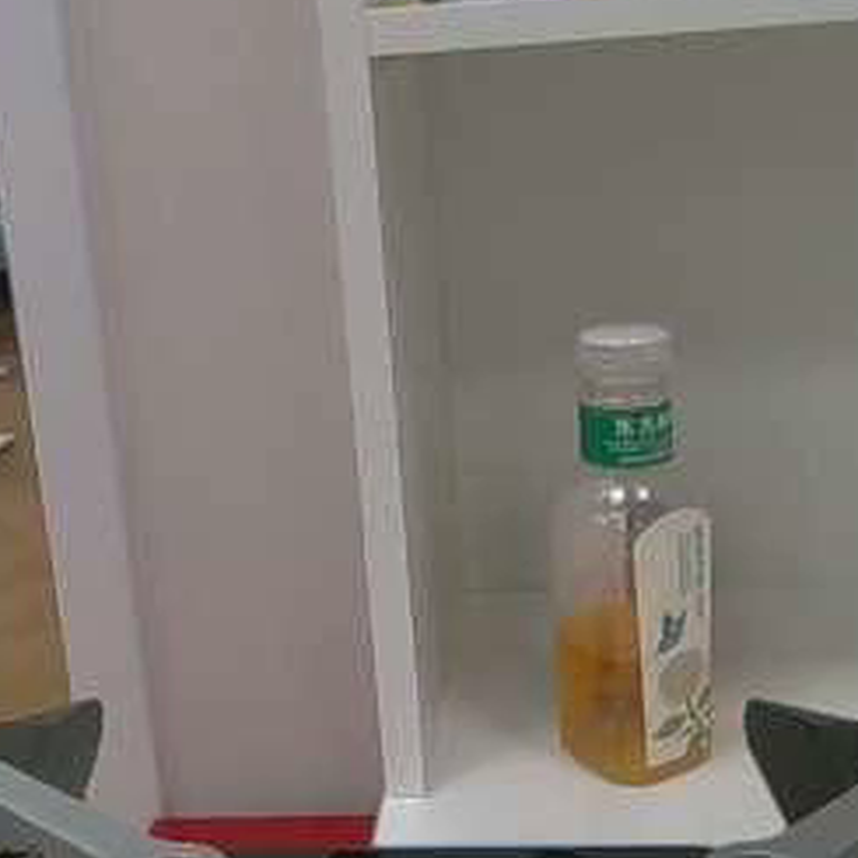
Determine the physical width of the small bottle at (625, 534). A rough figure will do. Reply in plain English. roughly 7 cm
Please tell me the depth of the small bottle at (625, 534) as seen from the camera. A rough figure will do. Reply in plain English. Somewhere near 58 cm.
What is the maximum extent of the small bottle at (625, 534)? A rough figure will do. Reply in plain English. Probably 20 cm.
